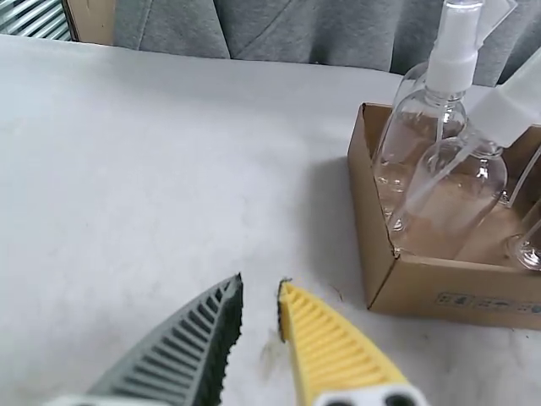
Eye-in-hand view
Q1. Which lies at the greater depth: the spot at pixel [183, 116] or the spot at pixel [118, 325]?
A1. the spot at pixel [183, 116]

